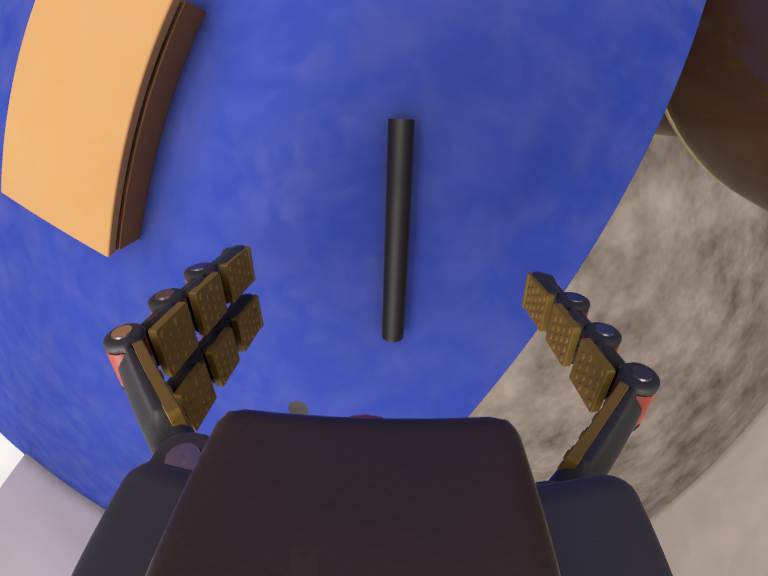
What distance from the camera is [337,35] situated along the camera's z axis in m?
0.178

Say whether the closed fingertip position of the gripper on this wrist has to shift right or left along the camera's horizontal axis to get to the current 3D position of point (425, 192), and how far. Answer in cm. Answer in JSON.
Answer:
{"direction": "right", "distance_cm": 2.4}

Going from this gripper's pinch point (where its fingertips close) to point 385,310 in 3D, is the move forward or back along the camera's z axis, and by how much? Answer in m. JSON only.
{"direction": "forward", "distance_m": 0.074}

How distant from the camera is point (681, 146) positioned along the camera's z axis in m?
0.889

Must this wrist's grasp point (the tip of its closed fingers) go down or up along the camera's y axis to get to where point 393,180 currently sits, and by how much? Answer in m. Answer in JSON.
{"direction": "up", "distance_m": 0.063}

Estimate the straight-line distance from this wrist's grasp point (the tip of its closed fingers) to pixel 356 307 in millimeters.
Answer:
93

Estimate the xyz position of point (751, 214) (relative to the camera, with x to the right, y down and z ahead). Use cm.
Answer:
(165.3, -33.1, 95.5)

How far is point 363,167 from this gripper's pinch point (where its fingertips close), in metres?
0.090

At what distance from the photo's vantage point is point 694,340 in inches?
48.70

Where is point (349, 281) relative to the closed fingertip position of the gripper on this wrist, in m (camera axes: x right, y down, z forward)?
(-0.027, -0.004, 0.080)

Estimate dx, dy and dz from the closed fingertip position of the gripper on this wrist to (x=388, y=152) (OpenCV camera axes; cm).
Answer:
(0.0, -8.0, 3.0)

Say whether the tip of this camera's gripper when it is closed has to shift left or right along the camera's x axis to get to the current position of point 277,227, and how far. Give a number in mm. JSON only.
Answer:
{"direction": "left", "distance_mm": 76}

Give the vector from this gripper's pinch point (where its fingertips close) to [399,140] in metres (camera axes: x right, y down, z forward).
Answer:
(0.006, -0.085, 0.024)

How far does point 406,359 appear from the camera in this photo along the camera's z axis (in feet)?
0.908

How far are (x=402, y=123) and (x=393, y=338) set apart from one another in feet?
0.471

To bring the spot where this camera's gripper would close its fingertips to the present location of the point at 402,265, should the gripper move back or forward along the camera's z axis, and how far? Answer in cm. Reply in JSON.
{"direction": "forward", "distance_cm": 5.8}

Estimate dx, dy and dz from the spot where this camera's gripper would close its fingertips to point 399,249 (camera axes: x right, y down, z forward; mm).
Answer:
(7, -24, 52)

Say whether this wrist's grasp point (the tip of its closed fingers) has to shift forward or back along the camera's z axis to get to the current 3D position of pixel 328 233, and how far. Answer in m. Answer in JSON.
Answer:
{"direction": "forward", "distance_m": 0.065}
